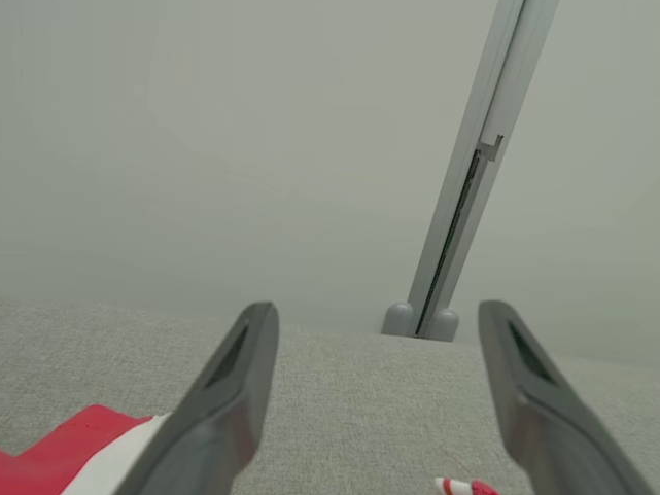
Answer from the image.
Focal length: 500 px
nearer to lens (point (488,448) / point (530,80))	point (488,448)
lens-to-point (54,328) distance (centimeters)	33.7
nearer of point (15,339) and point (36,129)	point (15,339)
